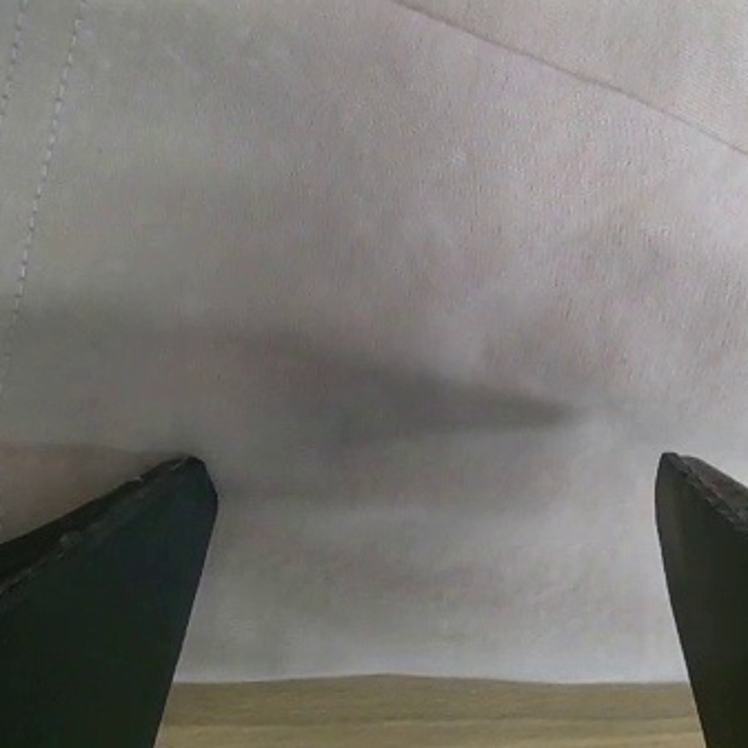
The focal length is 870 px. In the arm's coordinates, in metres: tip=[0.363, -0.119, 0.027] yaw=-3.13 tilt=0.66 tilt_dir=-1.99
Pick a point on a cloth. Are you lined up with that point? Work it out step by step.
Cloth: at (425, 178)
Where the gripper would land if lowered vertically: (410, 446)
Offset right in the image ≈ 0.004 m
Offset up in the image ≈ 0.049 m
Image right, in the arm's axes = (cos(yaw), sin(yaw)) = (cos(-3.13), sin(-3.13)) = (-1.000, -0.012)
Image up, in the arm's axes = (-sin(yaw), cos(yaw)) = (0.012, -1.000)
Move = offset right * image right + offset up * image up = 0.004 * (-1.000, -0.012) + 0.049 * (0.012, -1.000) = (-0.003, -0.049) m
New position = tip + move = (0.363, -0.119) + (-0.003, -0.049) = (0.360, -0.168) m
Distance to move = sqrt((-0.003)^2 + (-0.049)^2) = 0.049 m
Lined up (within 0.02 m)? 0.049 >= 0.02, so no
